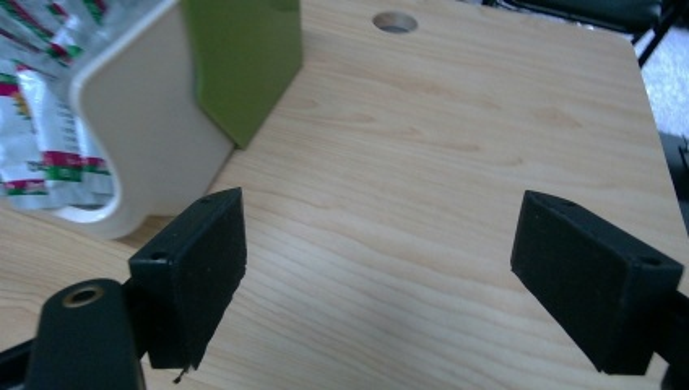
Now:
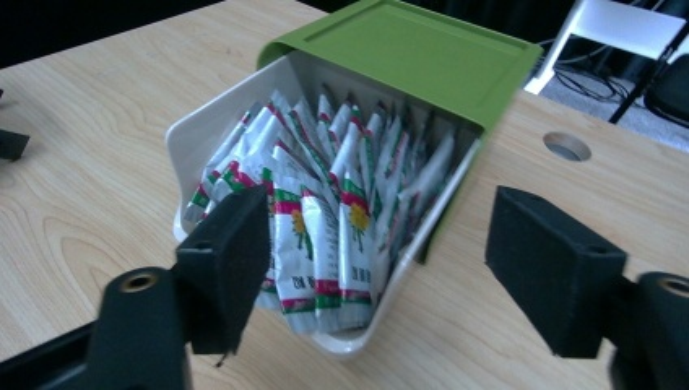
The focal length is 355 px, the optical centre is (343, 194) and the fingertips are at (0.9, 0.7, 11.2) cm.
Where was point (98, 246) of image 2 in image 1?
out of view
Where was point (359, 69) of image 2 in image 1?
out of view
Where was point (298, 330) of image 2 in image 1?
[28, 207]
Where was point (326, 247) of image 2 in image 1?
[58, 121]
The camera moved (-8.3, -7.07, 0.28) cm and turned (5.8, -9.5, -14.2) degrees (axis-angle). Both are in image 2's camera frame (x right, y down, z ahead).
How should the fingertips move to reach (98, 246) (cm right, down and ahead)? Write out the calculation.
In image 1: out of view, so can't triangulate
Depth by eye ≈ 25.5 cm
Right of the camera ≈ -17.9 cm
Down from the camera ≈ 3.8 cm
Offset = (right, down, depth) - fingertips = (-17.9, 3.8, 25.5) - (0.9, 0.7, 11.2) = (-18.8, 3.1, 14.3) cm
Between the fingers? no
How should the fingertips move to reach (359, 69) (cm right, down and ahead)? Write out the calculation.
In image 1: out of view, so can't triangulate
Depth by eye ≈ 20.7 cm
Right of the camera = (x - centre x) × depth / focal length = (359 - 343) × 20.7 / 355 = 0.9 cm
Down from the camera = (y - centre y) × depth / focal length = (69 - 194) × 20.7 / 355 = -7.3 cm
Offset = (right, down, depth) - fingertips = (0.9, -7.3, 20.7) - (0.9, 0.7, 11.2) = (0.0, -8.0, 9.5) cm
Between the fingers? no
